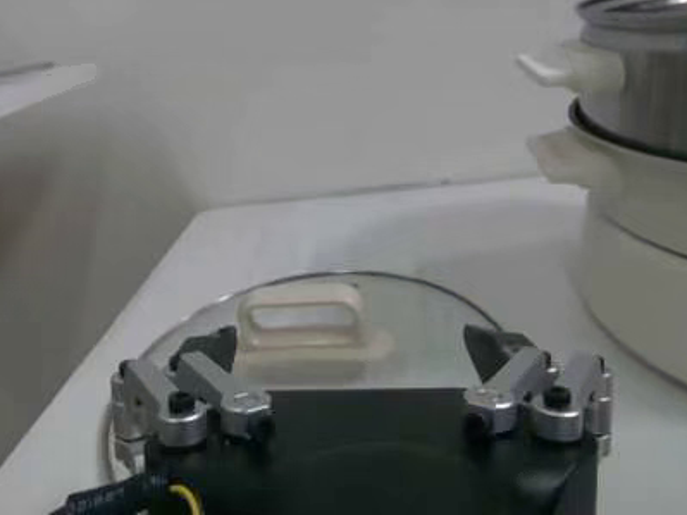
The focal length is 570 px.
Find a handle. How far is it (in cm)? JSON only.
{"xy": [575, 164], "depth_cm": 34.3}
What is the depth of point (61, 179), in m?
0.777
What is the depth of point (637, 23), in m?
0.292
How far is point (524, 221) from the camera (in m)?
0.589
